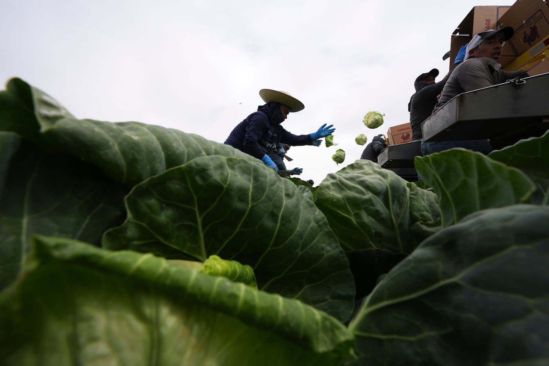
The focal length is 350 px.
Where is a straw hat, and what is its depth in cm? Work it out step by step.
Pixel: (281, 98)
Endpoints: (259, 91), (304, 107)
Size in pixels = sqrt((304 - 259)^2 + (107 - 91)^2) = 48 px
Actual size: about 37.4 cm
Distance = focal length * actual size / size in pixels = 350 * 37.4 / 48 = 272.7 cm
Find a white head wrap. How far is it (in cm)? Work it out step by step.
Pixel: (476, 43)
Endpoints: (465, 50), (498, 31)
Size in pixels = sqrt((498 - 465)^2 + (50 - 31)^2) = 38 px
Actual size: about 18.8 cm
Distance = focal length * actual size / size in pixels = 350 * 18.8 / 38 = 173.2 cm
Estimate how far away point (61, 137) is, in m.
0.492
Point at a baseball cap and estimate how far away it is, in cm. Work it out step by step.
Pixel: (487, 35)
Endpoints: (465, 49), (512, 27)
Size in pixels = sqrt((512 - 465)^2 + (49 - 27)^2) = 52 px
Actual size: about 25.1 cm
Distance = focal length * actual size / size in pixels = 350 * 25.1 / 52 = 168.9 cm
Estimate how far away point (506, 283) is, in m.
0.462
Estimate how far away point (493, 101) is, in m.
1.248
